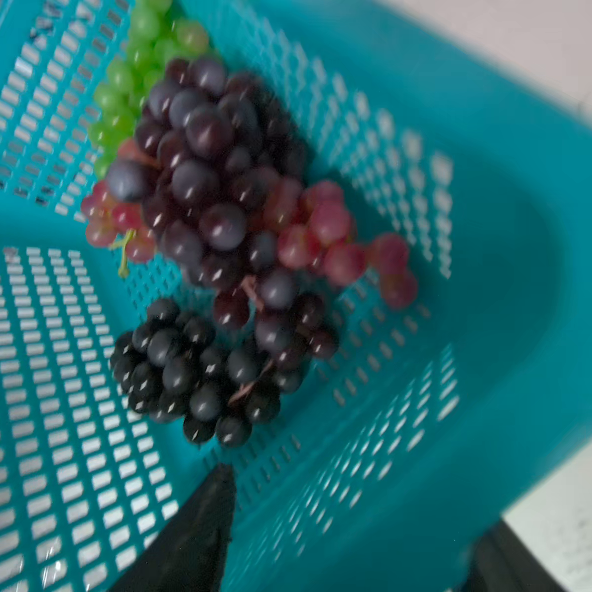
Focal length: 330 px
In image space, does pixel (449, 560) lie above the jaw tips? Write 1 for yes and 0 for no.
0.
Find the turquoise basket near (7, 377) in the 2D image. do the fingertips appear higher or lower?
In the 2D image, the fingertips appear lower than the turquoise basket near (7, 377).
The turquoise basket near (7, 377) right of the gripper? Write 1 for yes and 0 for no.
0
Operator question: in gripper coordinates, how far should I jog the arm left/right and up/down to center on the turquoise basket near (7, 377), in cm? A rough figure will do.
Move the gripper 20cm to the left and 5cm down.
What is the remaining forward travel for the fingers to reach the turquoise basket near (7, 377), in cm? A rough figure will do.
The turquoise basket near (7, 377): 9cm.
